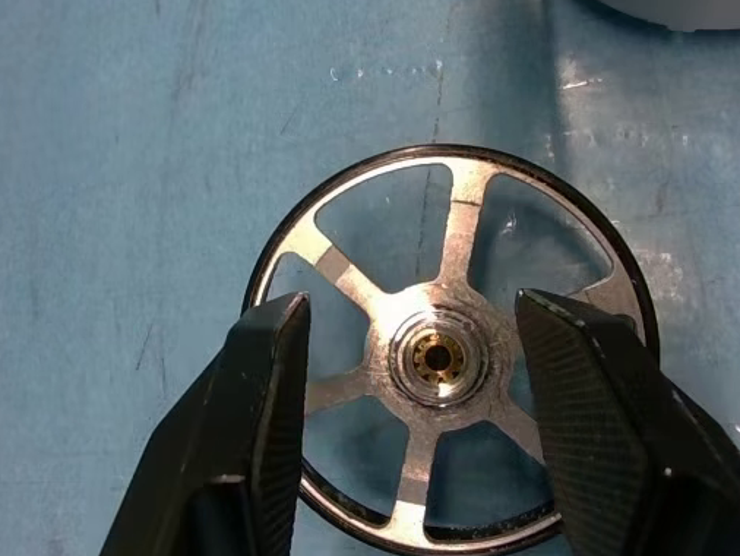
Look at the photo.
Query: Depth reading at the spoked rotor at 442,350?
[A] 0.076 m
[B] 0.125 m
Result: [B]
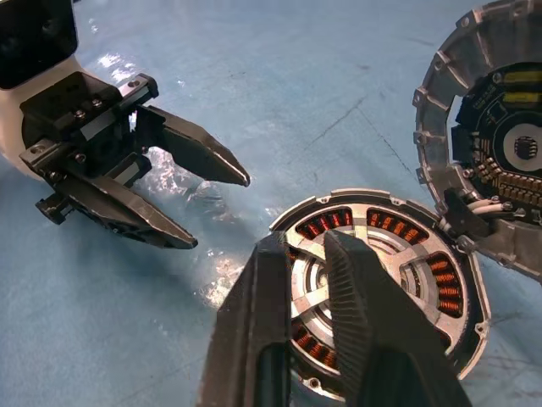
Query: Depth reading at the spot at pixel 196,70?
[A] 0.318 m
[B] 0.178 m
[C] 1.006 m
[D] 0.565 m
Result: [A]
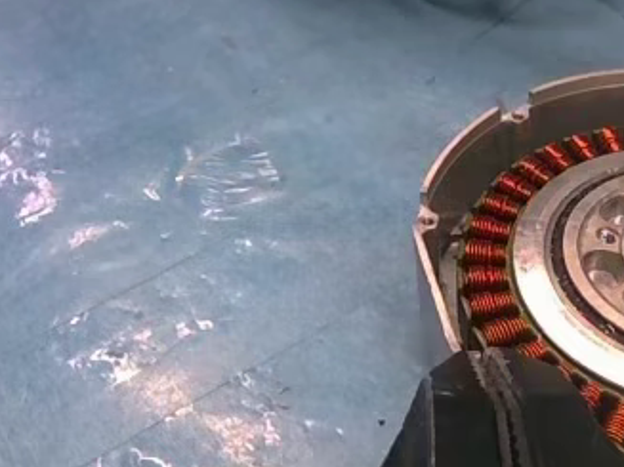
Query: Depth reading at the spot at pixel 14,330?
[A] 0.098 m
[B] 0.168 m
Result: [B]
